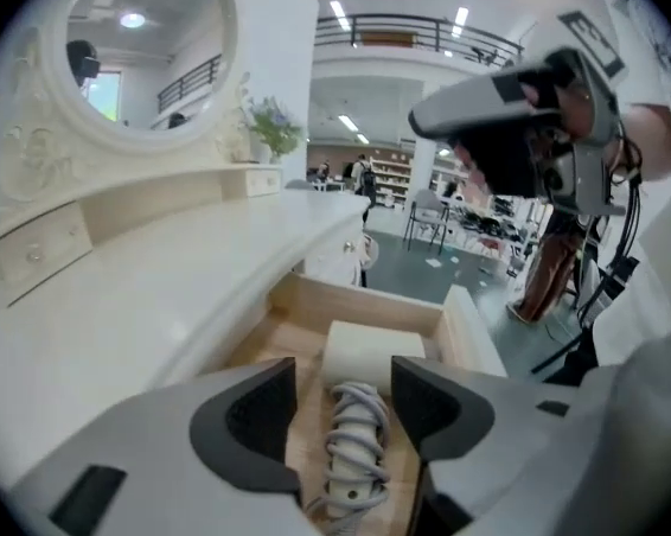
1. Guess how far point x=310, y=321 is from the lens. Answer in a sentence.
From the look of it, point x=310, y=321 is 0.275 meters from the camera.
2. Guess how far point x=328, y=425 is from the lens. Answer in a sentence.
From the look of it, point x=328, y=425 is 0.152 meters from the camera.
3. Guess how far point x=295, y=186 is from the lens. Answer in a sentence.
From the look of it, point x=295, y=186 is 0.947 meters from the camera.
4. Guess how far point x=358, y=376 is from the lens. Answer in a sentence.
From the look of it, point x=358, y=376 is 0.150 meters from the camera.
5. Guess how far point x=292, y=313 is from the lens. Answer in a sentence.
From the look of it, point x=292, y=313 is 0.285 meters from the camera.
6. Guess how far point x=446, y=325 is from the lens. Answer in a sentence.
From the look of it, point x=446, y=325 is 0.184 meters from the camera.
